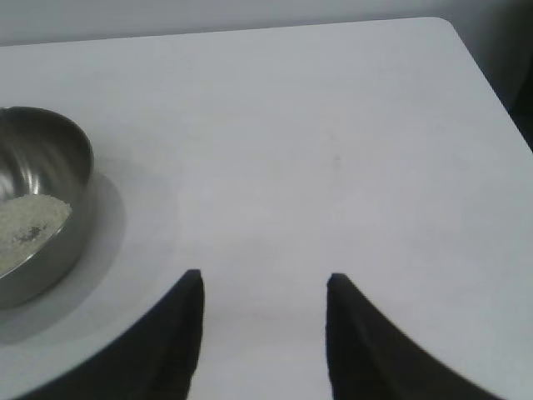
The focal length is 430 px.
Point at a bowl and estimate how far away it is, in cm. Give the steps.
Location: (47, 158)
Edges: (47, 111), (47, 287)
Apparent span = 287 - 111 = 176 px
True span ≈ 14.8 cm
Distance from the camera = focal length · true span / apparent span = 430 · 14.8 / 176 = 36.2 cm
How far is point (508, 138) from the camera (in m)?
0.425
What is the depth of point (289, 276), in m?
0.341
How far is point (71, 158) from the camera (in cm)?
37.7
